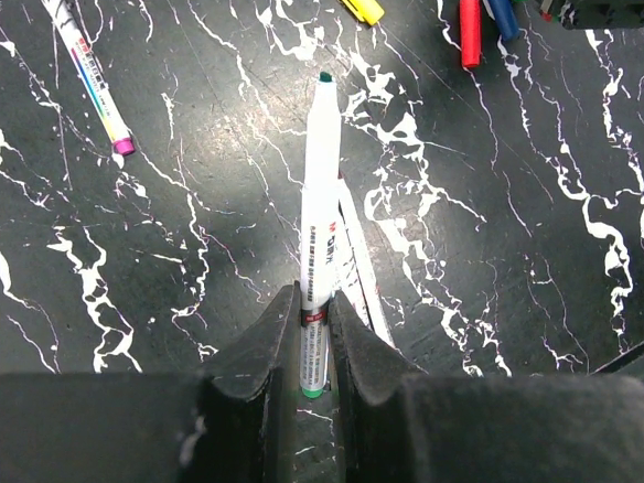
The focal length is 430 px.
### Could you tell me how far apart the spot at pixel x=383, y=150 and the spot at pixel x=472, y=44 really are?
roughly 89 mm

### Identify whichever of the spot at pixel x=321, y=137 and the spot at pixel x=383, y=150 lies farther from the camera.
My answer is the spot at pixel x=383, y=150.

### Which of the spot at pixel x=472, y=44 and the spot at pixel x=269, y=376 is at the front, depth-wise?
The spot at pixel x=269, y=376 is closest.

### Can you tell how far the spot at pixel x=236, y=3 is from the camera?
258 mm.

### Find out if the spot at pixel x=493, y=136 is farther than 660 mm from the camera
No.

### Work out how far the spot at pixel x=84, y=7 is from the camera's viewpoint.
The spot at pixel x=84, y=7 sits about 244 mm away.

### How far is the spot at pixel x=269, y=376 away from the spot at pixel x=84, y=7?
The distance is about 263 mm.

